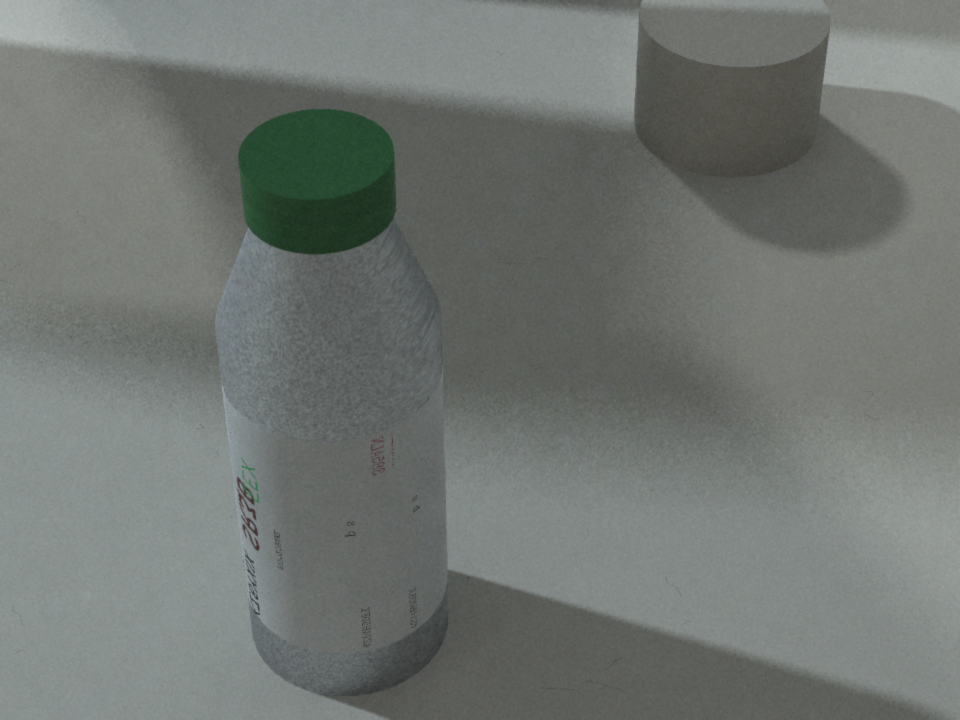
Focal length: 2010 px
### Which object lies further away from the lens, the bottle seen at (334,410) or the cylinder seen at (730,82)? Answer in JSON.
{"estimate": "cylinder"}

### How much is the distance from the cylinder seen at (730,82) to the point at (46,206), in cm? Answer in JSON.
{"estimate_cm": 20.5}

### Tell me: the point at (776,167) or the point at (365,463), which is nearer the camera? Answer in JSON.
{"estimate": "point at (365,463)"}

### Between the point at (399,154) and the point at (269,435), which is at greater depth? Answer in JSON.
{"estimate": "point at (399,154)"}

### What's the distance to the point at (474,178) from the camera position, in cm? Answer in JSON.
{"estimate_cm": 60.7}

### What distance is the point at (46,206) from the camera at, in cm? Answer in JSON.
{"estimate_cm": 59.8}

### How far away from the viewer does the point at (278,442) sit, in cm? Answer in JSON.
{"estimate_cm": 40.8}

